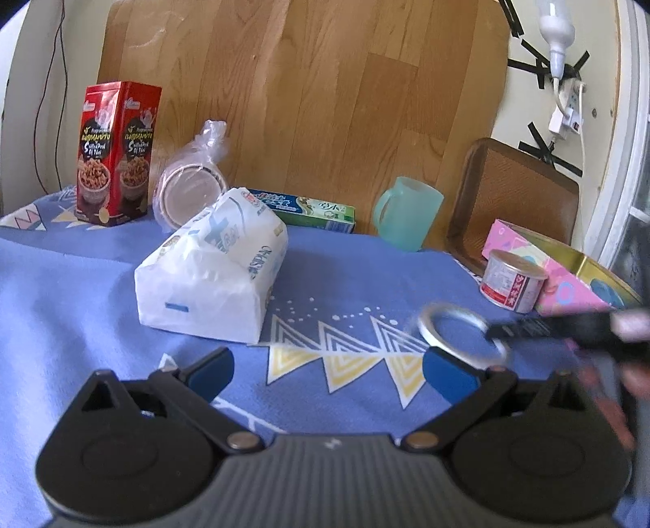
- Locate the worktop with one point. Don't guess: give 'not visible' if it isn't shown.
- [81, 293]
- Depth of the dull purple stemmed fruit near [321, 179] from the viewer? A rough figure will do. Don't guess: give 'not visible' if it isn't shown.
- not visible
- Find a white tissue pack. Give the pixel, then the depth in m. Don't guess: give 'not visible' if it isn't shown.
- [211, 264], 0.17m
